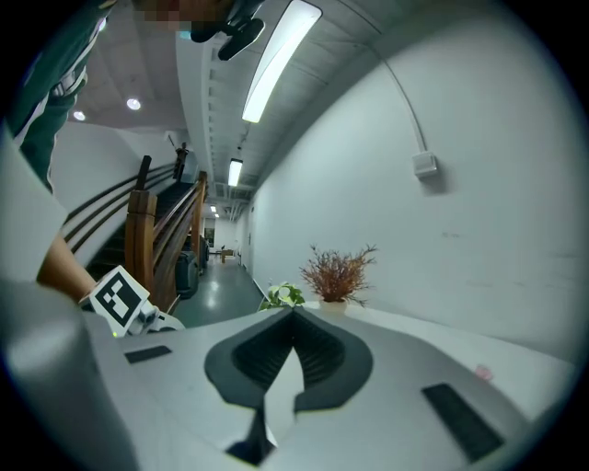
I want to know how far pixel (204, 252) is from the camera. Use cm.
332.9

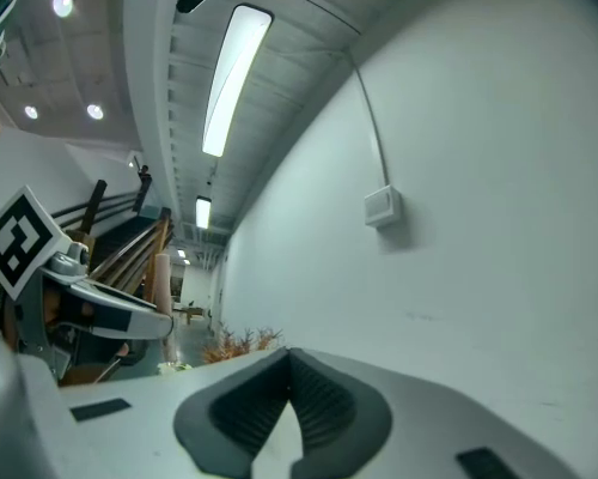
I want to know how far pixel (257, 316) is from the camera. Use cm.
117.3

